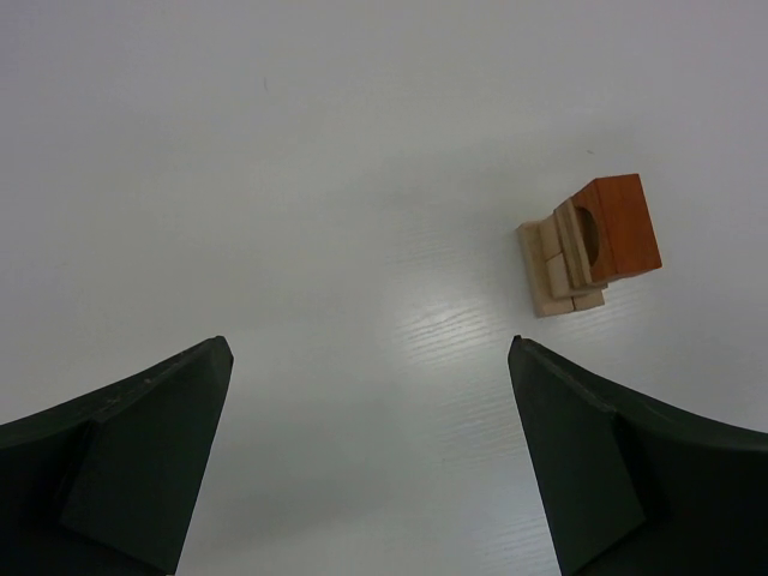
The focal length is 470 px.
**Question:** In the approach direction, what's the distance between the fingertips and the wood block tower? Use metres. Format: JSON
**Answer:** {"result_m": 0.131}

**Question:** The wood block tower, left or right of the fingertips, and how much? Use metres. Format: JSON Count right as positive.
**Answer:** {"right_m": 0.139}

